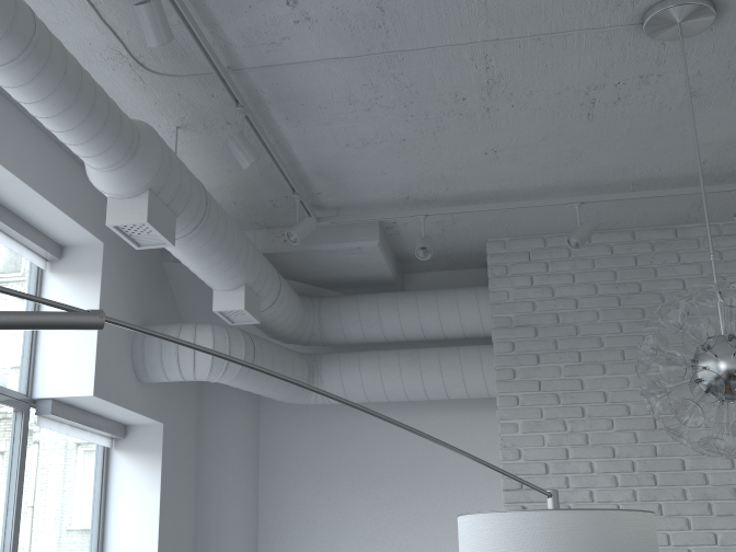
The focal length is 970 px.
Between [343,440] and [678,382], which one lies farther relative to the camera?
[343,440]

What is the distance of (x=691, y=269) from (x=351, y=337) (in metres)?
1.99

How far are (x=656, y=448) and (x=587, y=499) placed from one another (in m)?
0.46

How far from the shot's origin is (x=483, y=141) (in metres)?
4.48

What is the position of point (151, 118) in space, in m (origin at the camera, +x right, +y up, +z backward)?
(-0.94, 0.68, -4.15)

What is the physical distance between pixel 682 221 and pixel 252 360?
8.33ft

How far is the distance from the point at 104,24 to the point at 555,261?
314cm

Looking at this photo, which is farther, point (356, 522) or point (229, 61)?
point (356, 522)

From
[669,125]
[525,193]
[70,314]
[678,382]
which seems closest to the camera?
[70,314]

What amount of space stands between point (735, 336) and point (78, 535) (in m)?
35.7

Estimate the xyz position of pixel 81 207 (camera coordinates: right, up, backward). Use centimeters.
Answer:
(-137, 33, -458)

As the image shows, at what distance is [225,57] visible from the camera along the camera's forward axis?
145 inches

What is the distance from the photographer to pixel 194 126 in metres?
4.24

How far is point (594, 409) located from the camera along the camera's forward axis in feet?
17.7

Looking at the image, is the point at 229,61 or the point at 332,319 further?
the point at 332,319

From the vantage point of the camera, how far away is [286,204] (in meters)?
5.17

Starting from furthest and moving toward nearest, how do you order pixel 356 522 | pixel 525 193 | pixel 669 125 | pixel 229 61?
pixel 356 522 → pixel 525 193 → pixel 669 125 → pixel 229 61

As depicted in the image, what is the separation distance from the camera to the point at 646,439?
5314mm

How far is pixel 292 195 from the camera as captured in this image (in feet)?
15.8

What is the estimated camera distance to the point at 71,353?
4.67 metres

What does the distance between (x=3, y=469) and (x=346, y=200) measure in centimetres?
3172

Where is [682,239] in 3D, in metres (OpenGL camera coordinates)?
(1.78, 0.21, -5.60)

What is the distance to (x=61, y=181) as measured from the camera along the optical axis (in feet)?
14.4
